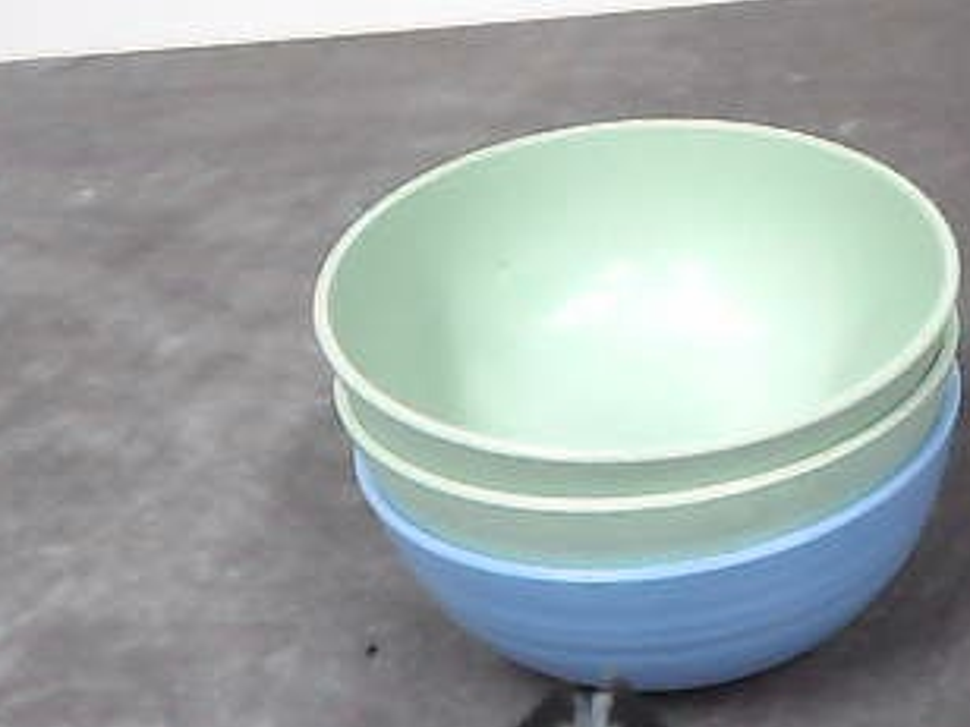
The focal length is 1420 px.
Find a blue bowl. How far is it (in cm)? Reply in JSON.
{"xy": [675, 624], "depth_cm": 27.6}
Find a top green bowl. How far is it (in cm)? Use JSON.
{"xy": [640, 306], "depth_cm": 37.1}
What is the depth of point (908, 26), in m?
0.667
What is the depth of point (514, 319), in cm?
36.3
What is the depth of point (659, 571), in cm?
26.6
